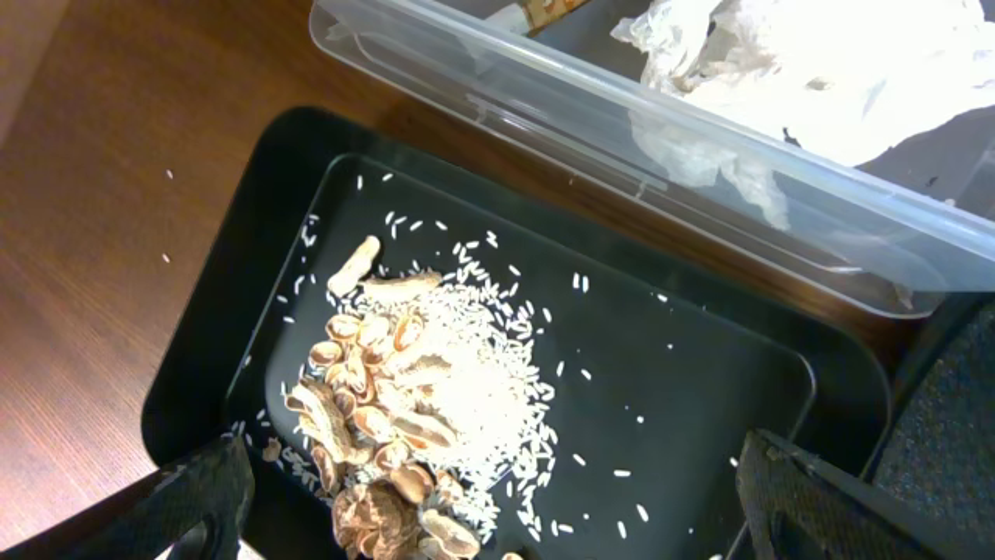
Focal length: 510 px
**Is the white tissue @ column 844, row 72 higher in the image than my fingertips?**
Yes

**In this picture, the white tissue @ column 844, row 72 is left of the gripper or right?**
Right

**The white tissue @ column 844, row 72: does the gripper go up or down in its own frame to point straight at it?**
Up

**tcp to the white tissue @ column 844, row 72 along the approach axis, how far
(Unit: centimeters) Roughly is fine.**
12 centimeters

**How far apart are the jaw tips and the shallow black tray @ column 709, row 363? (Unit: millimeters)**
139 millimeters

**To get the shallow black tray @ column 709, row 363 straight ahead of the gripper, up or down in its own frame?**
Down

